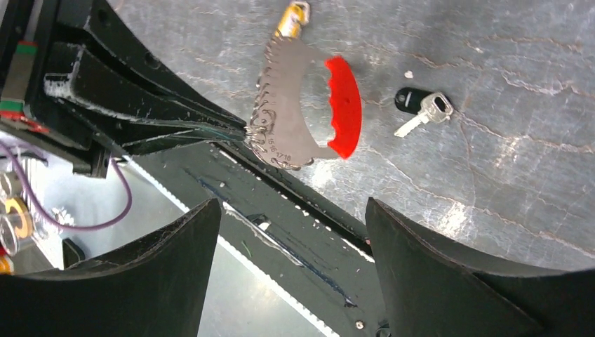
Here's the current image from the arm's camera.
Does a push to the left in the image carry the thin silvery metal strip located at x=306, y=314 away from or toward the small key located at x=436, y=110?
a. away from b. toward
a
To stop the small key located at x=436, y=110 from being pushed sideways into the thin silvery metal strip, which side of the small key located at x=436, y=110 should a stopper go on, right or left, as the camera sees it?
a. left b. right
a
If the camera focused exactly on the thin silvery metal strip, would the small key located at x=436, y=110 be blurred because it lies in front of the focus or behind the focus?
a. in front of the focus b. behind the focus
a
